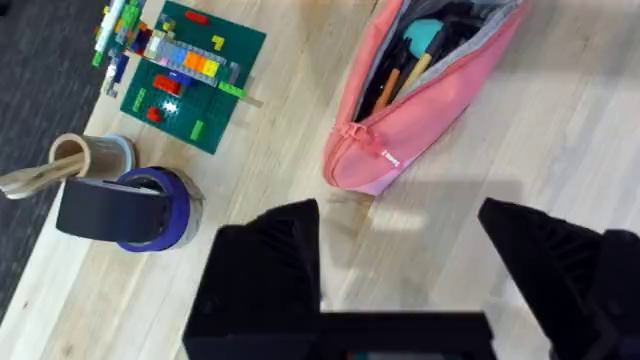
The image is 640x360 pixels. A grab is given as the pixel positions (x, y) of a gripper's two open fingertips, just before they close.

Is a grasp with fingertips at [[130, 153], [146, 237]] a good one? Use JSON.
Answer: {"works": false, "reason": "slips"}

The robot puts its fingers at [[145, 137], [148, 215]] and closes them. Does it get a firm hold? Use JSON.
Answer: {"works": false, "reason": "slips"}

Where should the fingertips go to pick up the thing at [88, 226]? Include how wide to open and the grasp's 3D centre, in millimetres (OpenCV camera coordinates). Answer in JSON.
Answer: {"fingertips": [[109, 250], [114, 172]], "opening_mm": 76, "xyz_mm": [-202, 27, 359]}

